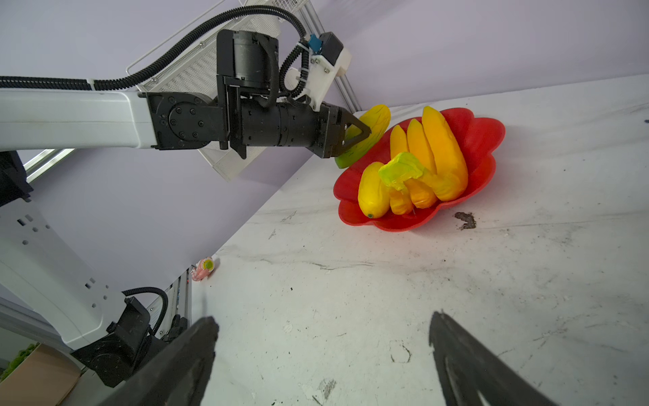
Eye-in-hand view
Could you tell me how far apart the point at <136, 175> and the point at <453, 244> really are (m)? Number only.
0.705

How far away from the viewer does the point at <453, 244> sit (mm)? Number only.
277

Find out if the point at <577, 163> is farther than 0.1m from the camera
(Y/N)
Y.

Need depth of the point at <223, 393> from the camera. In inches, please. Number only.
12.5

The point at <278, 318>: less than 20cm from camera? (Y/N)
N.

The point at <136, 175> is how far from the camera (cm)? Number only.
57.9

